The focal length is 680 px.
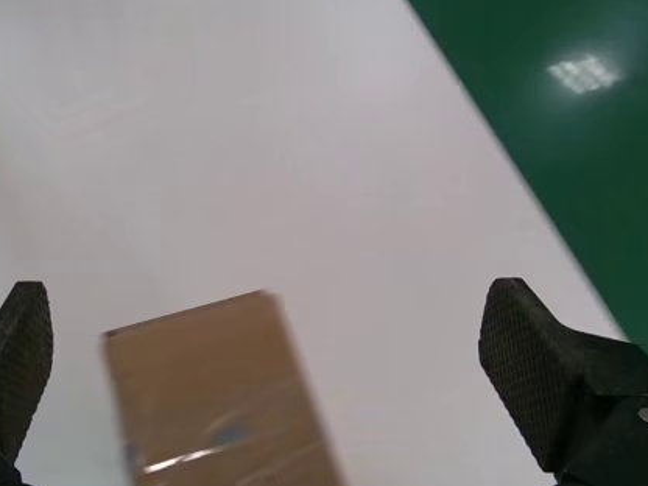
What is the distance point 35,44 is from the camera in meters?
0.509

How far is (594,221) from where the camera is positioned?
136.9cm

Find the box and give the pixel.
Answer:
(231,433)

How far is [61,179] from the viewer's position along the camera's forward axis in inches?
17.96

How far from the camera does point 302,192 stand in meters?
0.485

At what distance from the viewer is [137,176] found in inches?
18.39

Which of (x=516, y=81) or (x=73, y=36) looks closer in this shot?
(x=73, y=36)

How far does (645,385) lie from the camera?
0.117m

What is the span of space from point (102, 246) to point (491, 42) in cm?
130.7

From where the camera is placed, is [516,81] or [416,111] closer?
[416,111]

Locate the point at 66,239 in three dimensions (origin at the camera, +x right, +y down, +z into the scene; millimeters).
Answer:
(-173, -3, 435)

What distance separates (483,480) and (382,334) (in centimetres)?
10.5

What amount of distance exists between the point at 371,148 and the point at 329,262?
0.330ft

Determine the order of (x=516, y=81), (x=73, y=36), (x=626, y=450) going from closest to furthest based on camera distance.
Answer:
(x=626, y=450) → (x=73, y=36) → (x=516, y=81)

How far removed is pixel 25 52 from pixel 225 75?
0.157 meters

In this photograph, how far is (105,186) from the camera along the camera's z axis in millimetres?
459

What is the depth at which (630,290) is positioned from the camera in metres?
1.309

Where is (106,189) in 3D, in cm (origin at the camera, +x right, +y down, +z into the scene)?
(-15.2, -3.8, 45.8)
